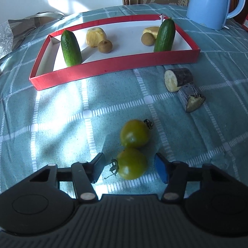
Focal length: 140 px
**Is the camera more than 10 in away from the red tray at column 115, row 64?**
no

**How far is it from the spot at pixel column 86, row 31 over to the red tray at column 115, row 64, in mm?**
186

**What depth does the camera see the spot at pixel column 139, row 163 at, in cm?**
13.5

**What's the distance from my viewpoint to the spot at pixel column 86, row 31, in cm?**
30.1

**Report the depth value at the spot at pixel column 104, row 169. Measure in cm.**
16.2

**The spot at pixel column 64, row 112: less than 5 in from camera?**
no

